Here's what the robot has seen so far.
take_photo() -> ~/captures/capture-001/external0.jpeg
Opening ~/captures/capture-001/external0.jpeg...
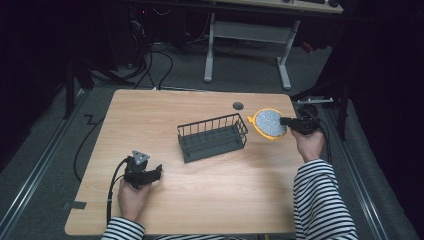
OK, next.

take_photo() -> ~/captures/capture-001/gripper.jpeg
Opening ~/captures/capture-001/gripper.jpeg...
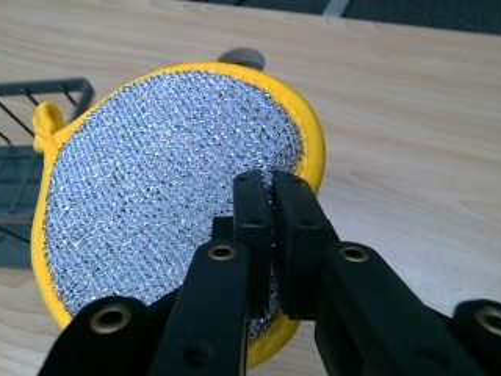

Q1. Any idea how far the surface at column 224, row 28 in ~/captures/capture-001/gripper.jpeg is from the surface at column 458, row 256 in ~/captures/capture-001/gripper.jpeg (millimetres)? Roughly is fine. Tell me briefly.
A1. approx 301 mm

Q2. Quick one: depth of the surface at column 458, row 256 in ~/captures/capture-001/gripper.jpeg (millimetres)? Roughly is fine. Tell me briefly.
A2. Looks like 222 mm.

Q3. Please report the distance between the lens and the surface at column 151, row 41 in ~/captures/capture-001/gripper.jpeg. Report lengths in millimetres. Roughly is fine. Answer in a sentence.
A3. Its depth is about 368 mm.

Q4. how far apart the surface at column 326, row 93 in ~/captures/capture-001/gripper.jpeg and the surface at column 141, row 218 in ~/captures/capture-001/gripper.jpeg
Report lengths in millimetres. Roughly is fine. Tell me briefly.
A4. About 225 mm, straight-line.

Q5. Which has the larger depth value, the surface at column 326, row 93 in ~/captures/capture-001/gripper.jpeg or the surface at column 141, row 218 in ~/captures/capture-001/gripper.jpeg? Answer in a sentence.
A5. The surface at column 326, row 93 in ~/captures/capture-001/gripper.jpeg is further.

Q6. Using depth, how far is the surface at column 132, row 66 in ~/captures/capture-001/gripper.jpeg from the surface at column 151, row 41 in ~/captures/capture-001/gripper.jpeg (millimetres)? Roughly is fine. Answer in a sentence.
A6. My estimate is 40 mm.

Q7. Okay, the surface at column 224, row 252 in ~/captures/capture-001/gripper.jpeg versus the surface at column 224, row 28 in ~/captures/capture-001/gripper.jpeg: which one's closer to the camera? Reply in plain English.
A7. The surface at column 224, row 252 in ~/captures/capture-001/gripper.jpeg, by the look of it.

